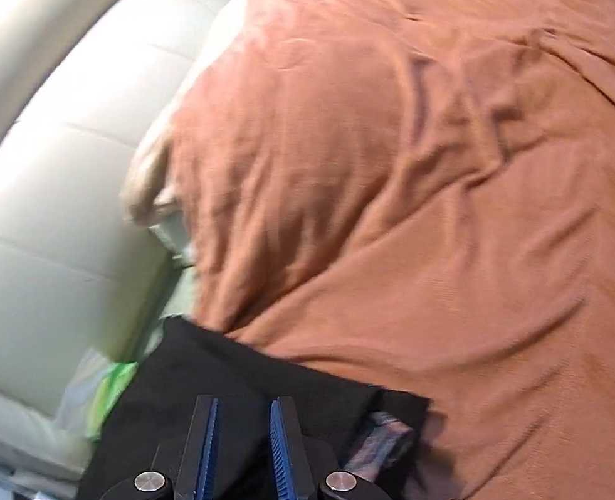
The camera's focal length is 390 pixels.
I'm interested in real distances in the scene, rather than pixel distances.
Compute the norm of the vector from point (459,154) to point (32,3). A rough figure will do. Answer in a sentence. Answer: In the real scene, point (459,154) and point (32,3) are separated by 77 centimetres, point to point.
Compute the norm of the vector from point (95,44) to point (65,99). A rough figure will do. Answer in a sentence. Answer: In the real scene, point (95,44) and point (65,99) are separated by 14 centimetres, point to point.
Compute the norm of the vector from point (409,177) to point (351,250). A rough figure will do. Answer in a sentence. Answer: In the real scene, point (409,177) and point (351,250) are separated by 8 centimetres, point to point.
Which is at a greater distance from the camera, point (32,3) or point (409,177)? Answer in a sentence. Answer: Between point (32,3) and point (409,177), the greater distance from the camera belongs to point (32,3).
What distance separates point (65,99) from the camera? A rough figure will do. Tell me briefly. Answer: Point (65,99) is at a depth of 56 centimetres.
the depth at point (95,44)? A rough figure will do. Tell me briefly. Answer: The distance between the lens and point (95,44) is 61 centimetres.
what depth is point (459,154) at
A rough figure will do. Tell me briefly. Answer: The z-distance from the camera to point (459,154) is 31 centimetres.
